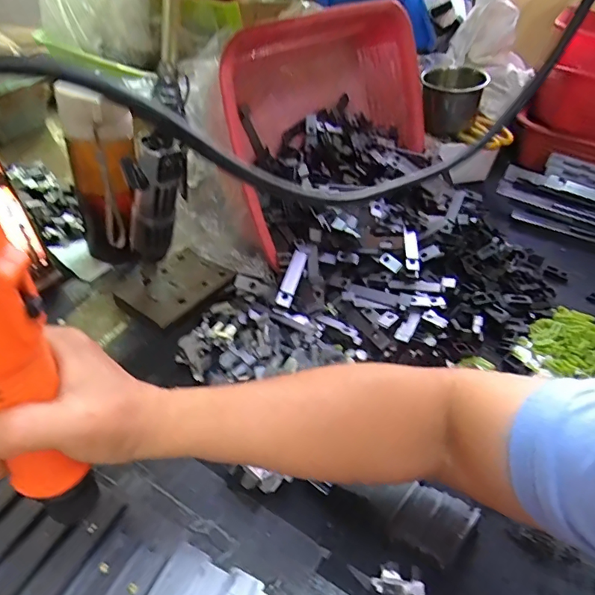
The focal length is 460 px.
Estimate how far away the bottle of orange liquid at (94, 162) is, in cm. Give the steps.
Opposite edges: (81, 87), (120, 264)
Physical span ≈ 20.1 cm
Span in the image = √((120 − 81)² + (264 − 87)²) = 181 px
Distance = focal length × physical span / span in the image = 460 × 20.1 / 181 = 51.1 cm
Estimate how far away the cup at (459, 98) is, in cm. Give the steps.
Opposite edges: (452, 67), (452, 139)
Physical span ≈ 11.5 cm
Span in the image = 139 − 67 = 72 px
Distance = focal length × physical span / span in the image = 460 × 11.5 / 72 = 73.5 cm
